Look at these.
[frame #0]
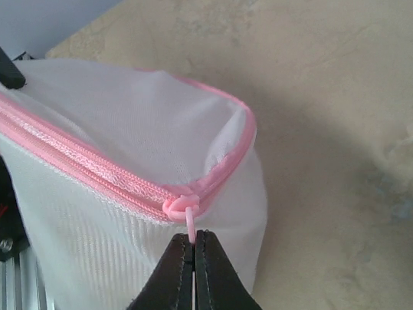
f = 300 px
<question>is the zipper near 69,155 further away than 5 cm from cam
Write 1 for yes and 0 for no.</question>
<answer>1</answer>
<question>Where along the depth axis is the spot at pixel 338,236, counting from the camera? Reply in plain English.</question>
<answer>Roughly 24 cm from the viewpoint.</answer>
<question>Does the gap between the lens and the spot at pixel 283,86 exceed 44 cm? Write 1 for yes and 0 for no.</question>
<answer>0</answer>
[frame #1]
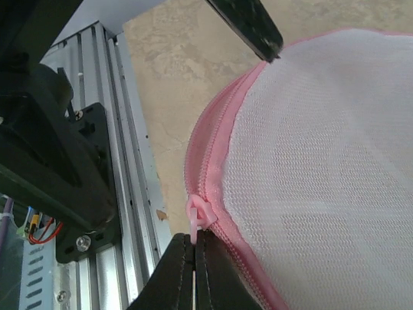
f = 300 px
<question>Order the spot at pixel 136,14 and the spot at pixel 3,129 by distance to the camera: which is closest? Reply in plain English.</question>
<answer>The spot at pixel 3,129, it seems.</answer>
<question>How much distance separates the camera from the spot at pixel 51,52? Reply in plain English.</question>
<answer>The depth is 52 cm.</answer>
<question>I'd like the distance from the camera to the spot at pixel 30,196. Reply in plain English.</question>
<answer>8 cm, roughly.</answer>
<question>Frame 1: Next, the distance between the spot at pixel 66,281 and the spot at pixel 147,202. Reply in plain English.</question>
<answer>It's about 11 cm.</answer>
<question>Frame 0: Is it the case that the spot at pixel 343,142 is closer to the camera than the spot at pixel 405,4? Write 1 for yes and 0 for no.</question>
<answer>1</answer>
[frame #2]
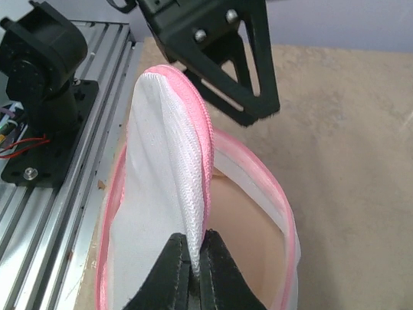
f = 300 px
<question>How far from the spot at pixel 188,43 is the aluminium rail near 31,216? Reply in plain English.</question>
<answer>approx 26 cm</answer>
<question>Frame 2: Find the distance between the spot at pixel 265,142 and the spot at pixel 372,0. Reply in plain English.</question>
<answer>They're about 40 cm apart.</answer>
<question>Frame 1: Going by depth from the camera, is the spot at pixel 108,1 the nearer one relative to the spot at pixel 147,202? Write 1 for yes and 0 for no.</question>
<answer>0</answer>
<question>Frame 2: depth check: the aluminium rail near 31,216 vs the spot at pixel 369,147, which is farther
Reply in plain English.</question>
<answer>The spot at pixel 369,147 is further away.</answer>
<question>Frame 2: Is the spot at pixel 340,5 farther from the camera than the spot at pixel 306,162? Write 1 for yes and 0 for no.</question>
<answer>1</answer>
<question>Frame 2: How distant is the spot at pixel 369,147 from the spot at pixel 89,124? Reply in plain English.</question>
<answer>About 39 cm, straight-line.</answer>
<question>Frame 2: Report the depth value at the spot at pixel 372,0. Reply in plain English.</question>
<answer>Estimated at 58 cm.</answer>
